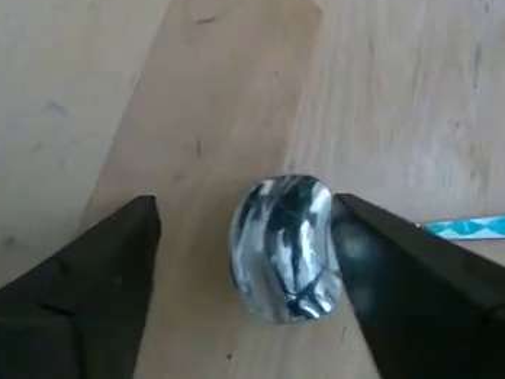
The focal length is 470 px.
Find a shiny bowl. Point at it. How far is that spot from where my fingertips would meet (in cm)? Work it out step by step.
Where the fingertips would meet: at (239, 210), depth ≈ 11.0 cm
Shiny bowl: at (280, 246), depth ≈ 8.4 cm
Forward = object depth - fingertip depth = 8.4 - 11.0 = -2.6 cm
Right of the fingertips ≈ 0.5 cm
Down from the fingertips ≈ 0.2 cm
Straight-line distance = sqrt(forward^2 + right^2 + down^2) = sqrt((-2.6)^2 + 0.5^2 + 0.2^2) = 2.7 cm
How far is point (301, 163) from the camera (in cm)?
10.4
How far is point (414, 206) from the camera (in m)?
0.123
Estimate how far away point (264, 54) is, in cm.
10.7
